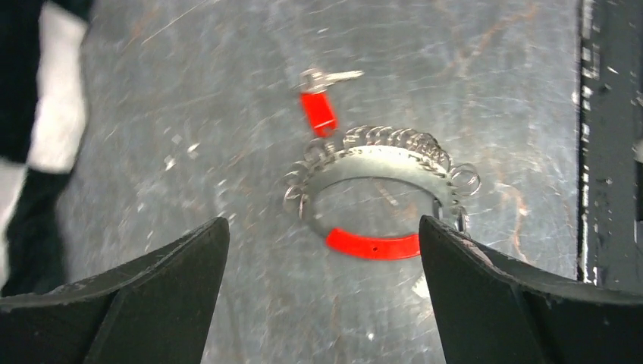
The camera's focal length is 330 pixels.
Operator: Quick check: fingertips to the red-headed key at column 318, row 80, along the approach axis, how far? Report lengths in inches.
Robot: Looks like 6.9 in.
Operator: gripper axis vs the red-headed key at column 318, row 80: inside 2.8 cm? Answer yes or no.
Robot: no
